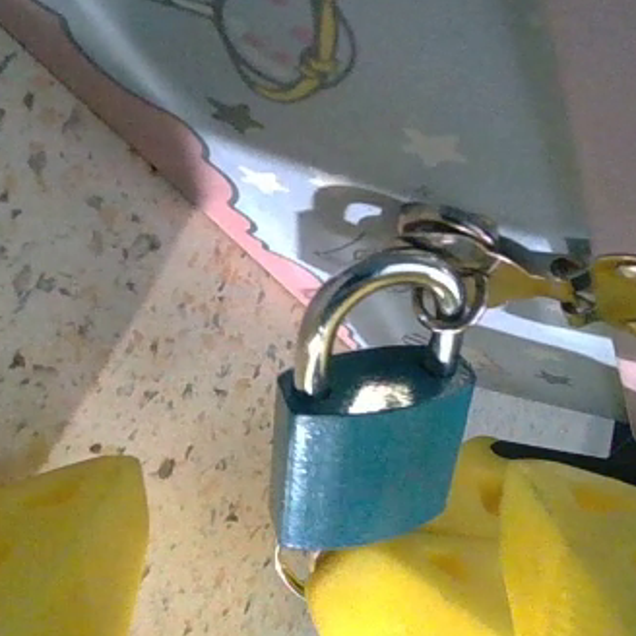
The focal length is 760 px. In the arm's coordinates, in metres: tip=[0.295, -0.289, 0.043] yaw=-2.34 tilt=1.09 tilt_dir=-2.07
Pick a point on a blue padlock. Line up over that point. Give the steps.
Blue padlock: pixel (371, 443)
Spot straight below the gripper: (285, 485)
Error right in the image ≈ 0.002 m
Error up in the image ≈ 0.008 m
Image right, in the arm's axes = (cos(yaw), sin(yaw)) = (cos(-2.34), sin(-2.34)) = (-0.696, -0.718)
Image up, in the arm's axes = (-sin(yaw), cos(yaw)) = (0.718, -0.696)
Move = error right × image right + error up × image up = 0.002 × (-0.696, -0.718) + 0.008 × (0.718, -0.696) = (0.004, -0.007) m
Goal = tip + move = (0.295, -0.289) + (0.004, -0.007) = (0.299, -0.296) m
Length of the move = √(0.004² + (-0.007)²) = 0.008 m
Lined up already (within 0.02 m)? 0.008 < 0.02, so yes
